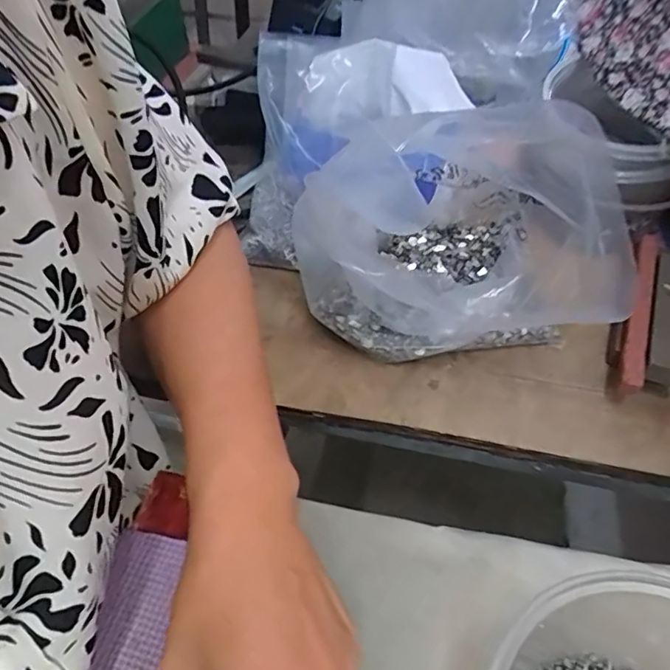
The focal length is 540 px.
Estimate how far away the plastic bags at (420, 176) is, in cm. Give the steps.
Endpoints: (250, 210), (623, 213)
Actual size ≈ 26.8 cm
Size in pixels = √((623 − 250)² + (213 − 210)²) = 373 px
Depth = focal length × actual size / size in pixels = 540 × 26.8 / 373 = 38.8 cm
